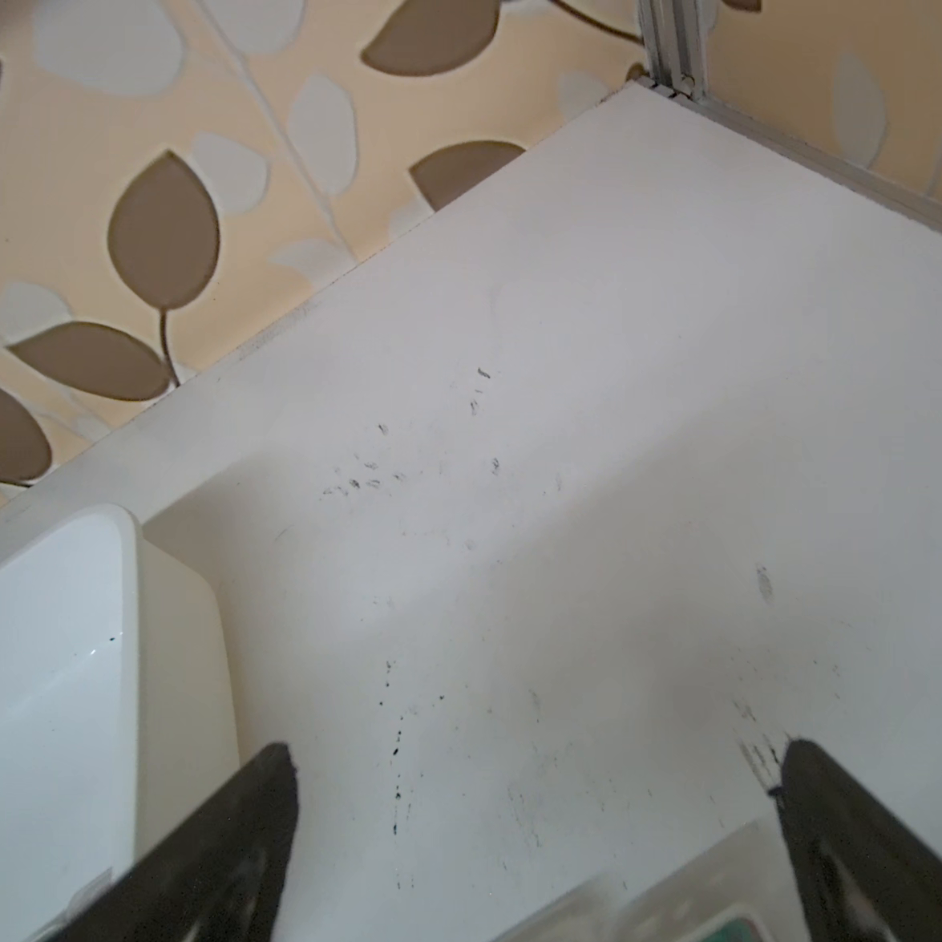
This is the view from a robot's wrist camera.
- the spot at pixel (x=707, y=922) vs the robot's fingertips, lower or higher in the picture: lower
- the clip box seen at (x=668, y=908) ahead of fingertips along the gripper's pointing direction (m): 0.032
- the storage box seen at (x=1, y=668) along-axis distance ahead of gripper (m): 0.145
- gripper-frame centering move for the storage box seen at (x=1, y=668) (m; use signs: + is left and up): (0.281, -0.124)
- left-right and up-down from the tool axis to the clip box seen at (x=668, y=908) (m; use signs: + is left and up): (-0.042, -0.102)
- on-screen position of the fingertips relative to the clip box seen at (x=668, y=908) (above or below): above
